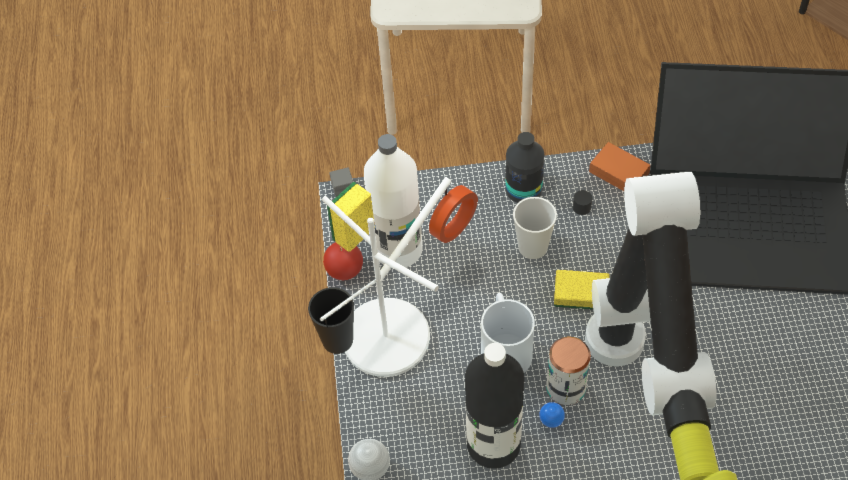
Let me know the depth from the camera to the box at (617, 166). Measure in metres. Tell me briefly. Approximately 2.31 m.
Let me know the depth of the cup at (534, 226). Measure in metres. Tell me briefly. Approximately 2.25 m.
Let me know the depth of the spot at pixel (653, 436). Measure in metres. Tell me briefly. Approximately 2.04 m.
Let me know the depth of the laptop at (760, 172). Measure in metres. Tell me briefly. Approximately 2.30 m.
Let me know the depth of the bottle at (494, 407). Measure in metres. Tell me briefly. Approximately 1.84 m.
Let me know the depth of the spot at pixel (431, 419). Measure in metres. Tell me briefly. Approximately 2.07 m.
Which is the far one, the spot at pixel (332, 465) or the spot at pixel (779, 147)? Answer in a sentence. It would be the spot at pixel (332, 465).
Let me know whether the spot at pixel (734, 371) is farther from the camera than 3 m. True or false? False.
